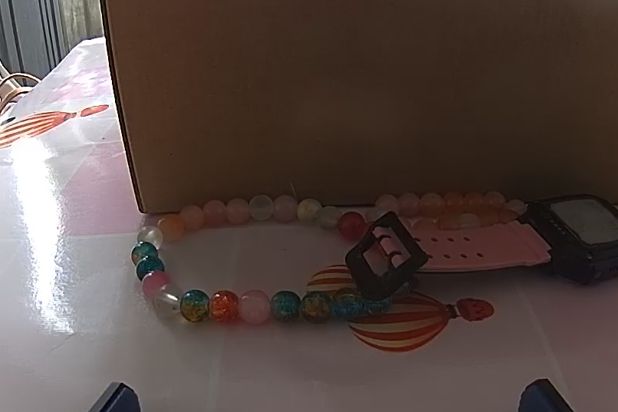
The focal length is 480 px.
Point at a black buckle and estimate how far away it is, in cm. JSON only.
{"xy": [385, 284], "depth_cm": 16.6}
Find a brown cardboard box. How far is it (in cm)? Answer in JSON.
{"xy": [333, 58], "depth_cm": 17.4}
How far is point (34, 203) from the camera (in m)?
0.236
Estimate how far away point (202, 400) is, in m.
0.143
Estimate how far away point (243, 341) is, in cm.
16.4
